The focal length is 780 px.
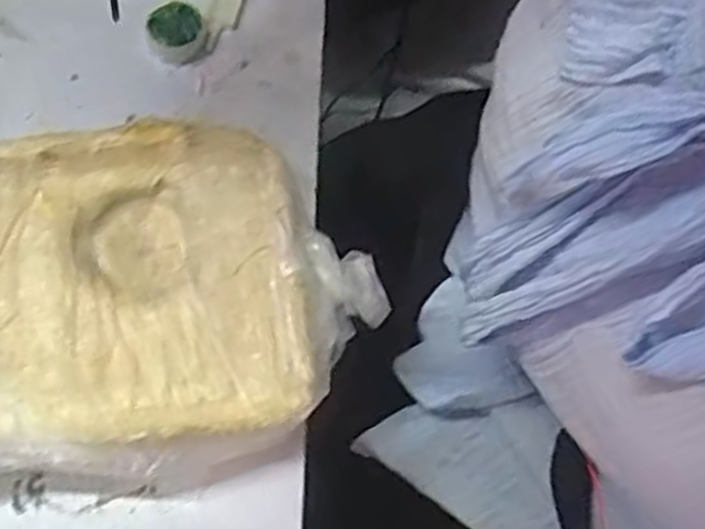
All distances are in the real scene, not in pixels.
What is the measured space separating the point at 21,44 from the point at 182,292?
192mm

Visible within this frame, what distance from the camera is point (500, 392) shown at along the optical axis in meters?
0.43

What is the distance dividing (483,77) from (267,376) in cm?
73.0

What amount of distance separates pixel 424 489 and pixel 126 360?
192mm

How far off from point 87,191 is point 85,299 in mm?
56

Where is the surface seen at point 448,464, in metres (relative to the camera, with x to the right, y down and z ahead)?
(0.051, 0.110, 0.452)

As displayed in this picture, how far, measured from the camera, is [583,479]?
16.41 inches

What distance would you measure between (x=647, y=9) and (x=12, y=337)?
27.9 cm

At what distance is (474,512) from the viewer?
0.45 metres

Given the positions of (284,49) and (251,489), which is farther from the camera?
(284,49)

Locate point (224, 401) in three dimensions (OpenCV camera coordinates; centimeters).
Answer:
(-5.6, 6.0, 34.2)

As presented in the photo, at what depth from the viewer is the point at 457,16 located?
99.2 centimetres

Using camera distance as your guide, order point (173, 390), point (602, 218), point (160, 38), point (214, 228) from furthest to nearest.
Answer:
1. point (160, 38)
2. point (214, 228)
3. point (173, 390)
4. point (602, 218)

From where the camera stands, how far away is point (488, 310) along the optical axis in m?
0.34

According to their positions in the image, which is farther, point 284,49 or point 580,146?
point 284,49

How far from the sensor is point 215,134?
381mm

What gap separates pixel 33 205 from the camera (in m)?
0.36

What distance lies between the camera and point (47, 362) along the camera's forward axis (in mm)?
331

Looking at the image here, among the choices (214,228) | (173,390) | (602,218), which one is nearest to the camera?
(602,218)

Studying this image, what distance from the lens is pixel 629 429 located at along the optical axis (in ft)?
1.00

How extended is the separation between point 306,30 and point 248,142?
0.364 feet

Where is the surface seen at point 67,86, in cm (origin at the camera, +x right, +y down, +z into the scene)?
(-16.1, -10.1, 42.0)

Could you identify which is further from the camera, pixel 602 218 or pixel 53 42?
pixel 53 42
